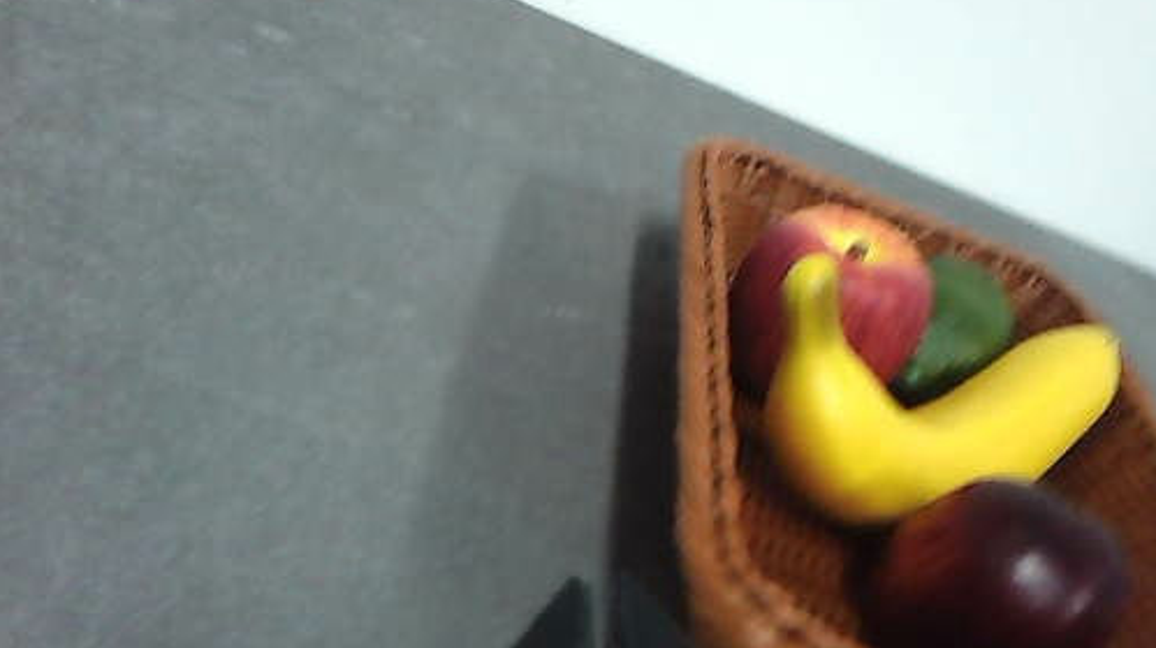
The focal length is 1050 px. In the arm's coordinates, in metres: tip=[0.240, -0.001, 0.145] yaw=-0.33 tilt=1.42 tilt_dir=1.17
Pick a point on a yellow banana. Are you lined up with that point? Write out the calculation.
Yellow banana: pixel (886, 426)
Spot straight below the gripper: below the image
Error right in the image ≈ 0.112 m
Error up in the image ≈ 0.170 m
Image right, in the arm's axes = (cos(yaw), sin(yaw)) = (cos(-0.33), sin(-0.33)) = (0.946, -0.324)
Image up, in the arm's axes = (-sin(yaw), cos(yaw)) = (0.324, 0.946)
Move = error right × image right + error up × image up = 0.112 × (0.946, -0.324) + 0.170 × (0.324, 0.946) = (0.161, 0.125) m
Target = tip + move = (0.240, -0.001) + (0.161, 0.125) = (0.401, 0.124) m
Length of the move = √(0.161² + 0.125²) = 0.204 m
Lined up (within 0.02 m)? 0.204 ≥ 0.02, so no
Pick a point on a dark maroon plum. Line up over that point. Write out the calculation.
Dark maroon plum: pixel (994, 588)
Spot straight below the gripper: below the image
Error right in the image ≈ 0.134 m
Error up in the image ≈ 0.117 m
Image right, in the arm's axes = (cos(yaw), sin(yaw)) = (cos(-0.33), sin(-0.33)) = (0.946, -0.324)
Image up, in the arm's axes = (-sin(yaw), cos(yaw)) = (0.324, 0.946)
Move = error right × image right + error up × image up = 0.134 × (0.946, -0.324) + 0.117 × (0.324, 0.946) = (0.165, 0.067) m
Target = tip + move = (0.240, -0.001) + (0.165, 0.067) = (0.405, 0.066) m
Length of the move = √(0.165² + 0.067²) = 0.178 m
Lined up before the move (within 0.02 m)? 0.178 ≥ 0.02, so no
